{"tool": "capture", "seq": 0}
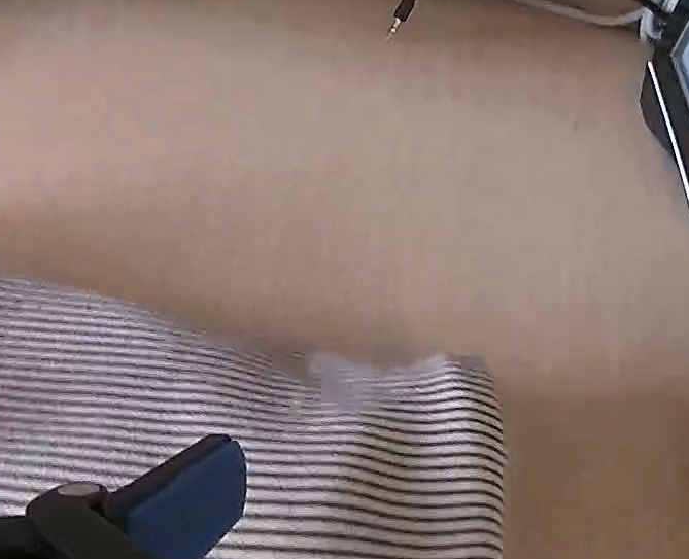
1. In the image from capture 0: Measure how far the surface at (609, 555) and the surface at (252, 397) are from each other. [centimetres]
About 13.5cm
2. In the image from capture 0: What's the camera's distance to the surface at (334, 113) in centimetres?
About 36.2cm
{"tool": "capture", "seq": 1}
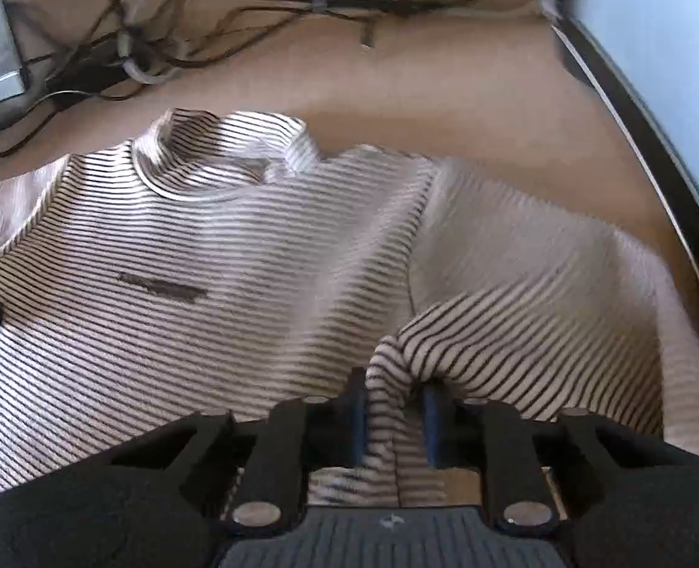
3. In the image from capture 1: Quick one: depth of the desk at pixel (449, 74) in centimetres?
About 29.9cm
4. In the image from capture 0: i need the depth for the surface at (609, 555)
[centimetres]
About 24.4cm
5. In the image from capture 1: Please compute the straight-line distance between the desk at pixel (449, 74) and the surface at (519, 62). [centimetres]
About 6.1cm
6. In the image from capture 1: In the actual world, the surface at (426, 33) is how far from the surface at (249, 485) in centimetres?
About 36.8cm
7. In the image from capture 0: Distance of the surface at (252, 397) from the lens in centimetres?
About 21.0cm
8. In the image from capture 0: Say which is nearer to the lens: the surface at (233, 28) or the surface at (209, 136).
The surface at (209, 136)
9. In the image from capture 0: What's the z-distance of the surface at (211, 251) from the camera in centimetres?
About 29.6cm
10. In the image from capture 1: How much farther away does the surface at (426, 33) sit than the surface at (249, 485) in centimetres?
About 27.2cm
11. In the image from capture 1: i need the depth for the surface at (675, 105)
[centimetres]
About 17.8cm
